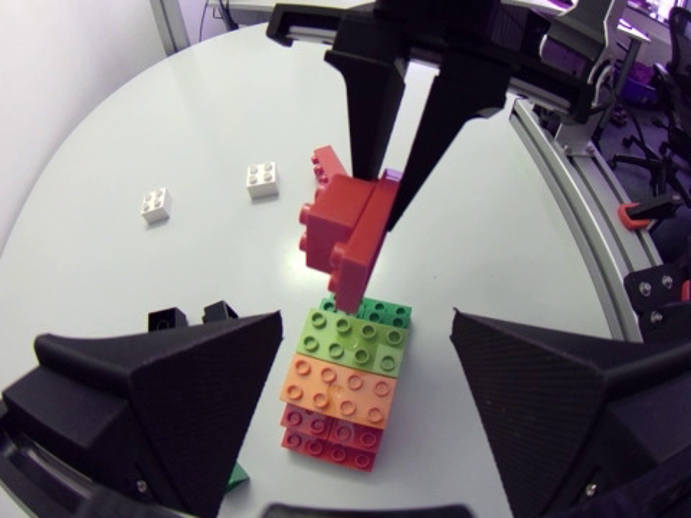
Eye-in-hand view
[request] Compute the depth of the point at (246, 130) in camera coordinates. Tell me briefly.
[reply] It's roughly 40.2 cm from the lens.
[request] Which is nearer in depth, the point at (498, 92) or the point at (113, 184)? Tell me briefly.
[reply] It looks like the point at (498, 92) is nearer.
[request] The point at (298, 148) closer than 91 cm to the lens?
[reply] yes
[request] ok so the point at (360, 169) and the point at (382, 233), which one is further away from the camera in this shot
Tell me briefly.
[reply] The point at (360, 169) sits farther back.
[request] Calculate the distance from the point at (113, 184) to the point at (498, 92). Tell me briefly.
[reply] Looks like 48.2 cm.
